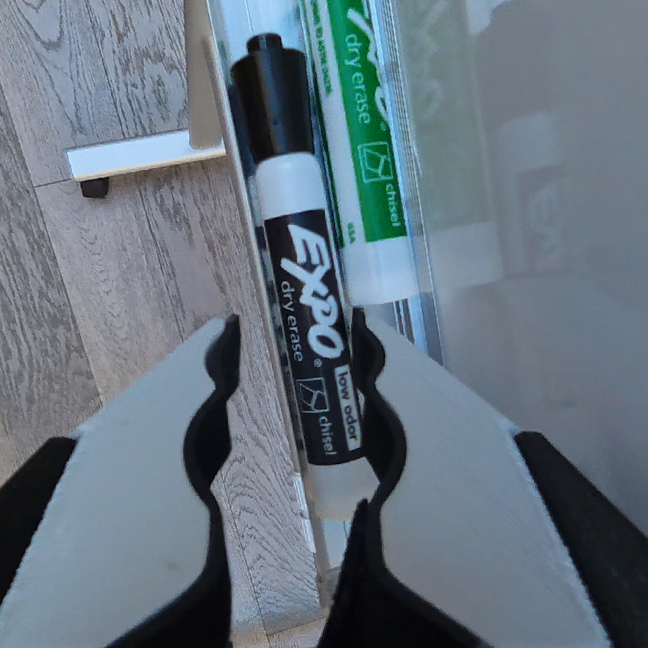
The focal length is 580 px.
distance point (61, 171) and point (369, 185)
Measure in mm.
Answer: 968
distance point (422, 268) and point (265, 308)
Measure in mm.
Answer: 41
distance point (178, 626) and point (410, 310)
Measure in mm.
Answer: 105
